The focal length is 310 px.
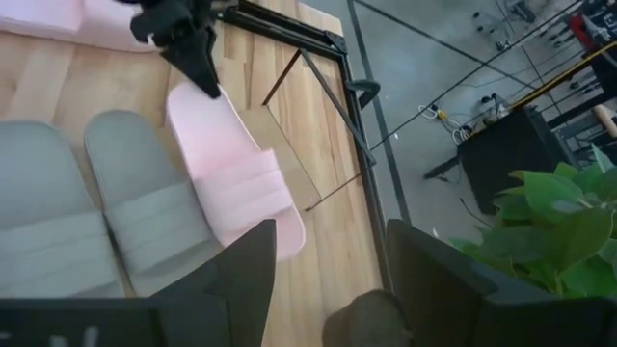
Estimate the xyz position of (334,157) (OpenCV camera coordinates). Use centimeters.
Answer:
(5.9, -3.8, 65.5)

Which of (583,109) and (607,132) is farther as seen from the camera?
(583,109)

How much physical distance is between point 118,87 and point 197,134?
0.212 meters

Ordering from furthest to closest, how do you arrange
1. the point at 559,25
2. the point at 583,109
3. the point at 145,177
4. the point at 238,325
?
the point at 559,25 > the point at 583,109 > the point at 145,177 > the point at 238,325

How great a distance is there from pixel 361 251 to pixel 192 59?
0.422 m

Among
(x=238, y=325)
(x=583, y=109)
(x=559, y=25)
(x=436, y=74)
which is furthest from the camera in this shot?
(x=559, y=25)

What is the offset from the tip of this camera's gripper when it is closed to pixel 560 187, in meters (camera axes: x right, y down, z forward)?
(0.159, -0.011, 0.096)

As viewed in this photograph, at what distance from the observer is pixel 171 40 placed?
0.343 meters

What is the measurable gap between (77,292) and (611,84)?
3.275 metres

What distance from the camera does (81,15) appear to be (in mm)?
457

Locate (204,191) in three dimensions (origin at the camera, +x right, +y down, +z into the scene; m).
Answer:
(-0.116, 0.018, 0.360)

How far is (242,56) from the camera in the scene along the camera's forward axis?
65.6cm

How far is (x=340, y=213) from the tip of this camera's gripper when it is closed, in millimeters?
494

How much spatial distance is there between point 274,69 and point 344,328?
1.731 ft

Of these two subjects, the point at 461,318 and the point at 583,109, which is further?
the point at 583,109

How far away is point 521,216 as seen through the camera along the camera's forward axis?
221 millimetres

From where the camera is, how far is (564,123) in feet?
8.154

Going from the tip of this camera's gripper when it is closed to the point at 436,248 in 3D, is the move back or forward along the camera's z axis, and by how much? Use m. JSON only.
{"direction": "back", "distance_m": 0.028}

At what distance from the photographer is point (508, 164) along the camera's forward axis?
7.238 feet

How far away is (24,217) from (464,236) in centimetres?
229.3

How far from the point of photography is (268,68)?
679 millimetres

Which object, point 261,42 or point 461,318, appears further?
point 261,42

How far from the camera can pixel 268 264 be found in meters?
0.086

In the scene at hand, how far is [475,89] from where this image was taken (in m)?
3.253

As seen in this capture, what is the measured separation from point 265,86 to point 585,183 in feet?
1.811

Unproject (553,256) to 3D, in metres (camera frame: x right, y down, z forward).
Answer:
(0.146, 0.048, 0.181)

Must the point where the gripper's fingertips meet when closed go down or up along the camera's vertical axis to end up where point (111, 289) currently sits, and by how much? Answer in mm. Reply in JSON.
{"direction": "down", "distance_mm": 93}
